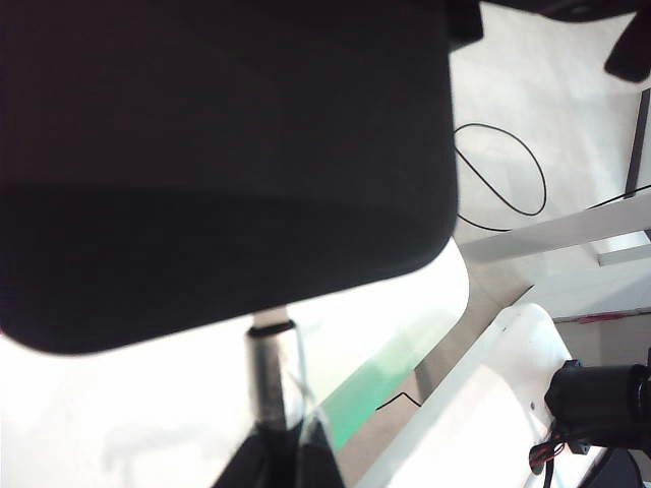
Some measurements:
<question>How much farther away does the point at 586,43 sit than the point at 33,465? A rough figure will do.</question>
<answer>About 2.4 m.</answer>
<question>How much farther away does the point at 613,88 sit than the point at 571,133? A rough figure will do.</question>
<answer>About 0.5 m.</answer>
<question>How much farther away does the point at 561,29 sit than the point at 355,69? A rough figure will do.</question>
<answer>About 2.3 m.</answer>
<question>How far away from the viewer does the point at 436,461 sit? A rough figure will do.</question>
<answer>About 0.3 m.</answer>
